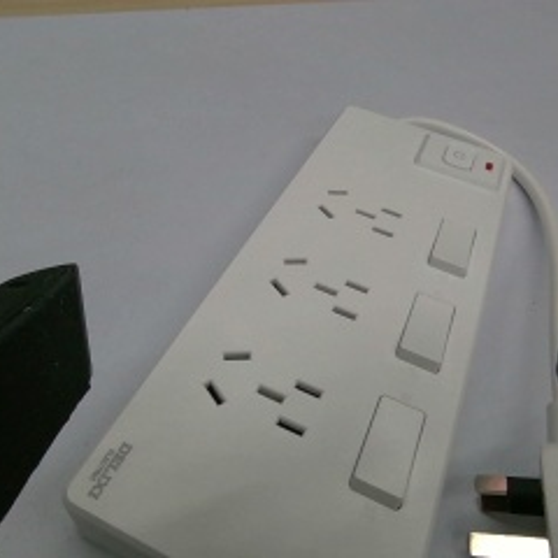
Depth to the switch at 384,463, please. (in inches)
5.3 inches

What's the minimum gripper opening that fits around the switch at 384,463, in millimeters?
14 millimeters

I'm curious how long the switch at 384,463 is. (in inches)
1.1 inches

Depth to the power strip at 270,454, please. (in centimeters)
13.4 centimeters

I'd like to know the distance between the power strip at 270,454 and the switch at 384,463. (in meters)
0.031 meters

